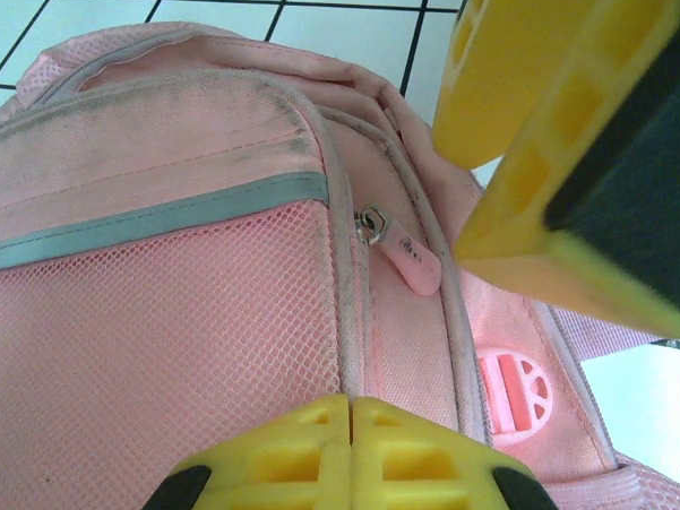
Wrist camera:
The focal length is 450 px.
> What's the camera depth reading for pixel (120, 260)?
5.2 inches
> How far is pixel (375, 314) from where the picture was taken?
5.3 inches
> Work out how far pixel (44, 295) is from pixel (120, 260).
1.1 inches
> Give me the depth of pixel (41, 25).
13.6 inches
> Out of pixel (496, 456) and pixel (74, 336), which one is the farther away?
pixel (74, 336)
